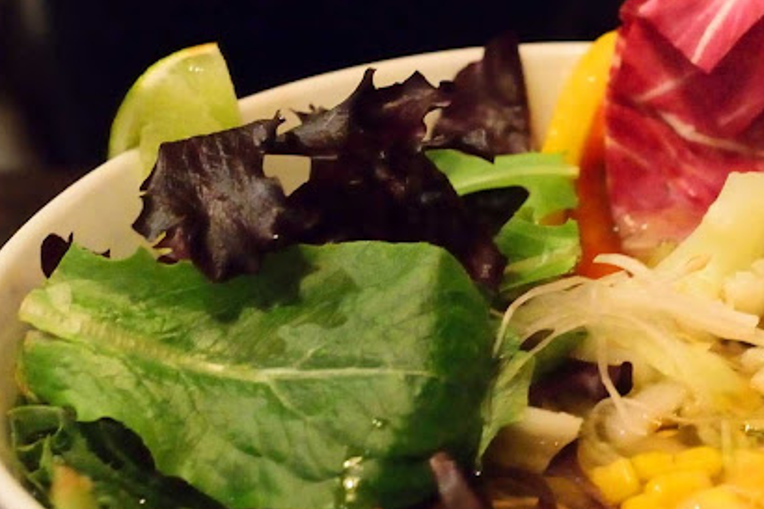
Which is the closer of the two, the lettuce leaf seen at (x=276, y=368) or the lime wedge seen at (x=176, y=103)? the lettuce leaf
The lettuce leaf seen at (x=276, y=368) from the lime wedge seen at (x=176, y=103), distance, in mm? 76mm
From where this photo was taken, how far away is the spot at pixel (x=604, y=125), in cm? 40.4cm
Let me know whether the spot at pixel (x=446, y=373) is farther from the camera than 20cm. yep
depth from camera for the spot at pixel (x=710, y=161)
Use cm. 40.4cm
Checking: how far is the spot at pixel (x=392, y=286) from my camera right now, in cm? 31.5cm
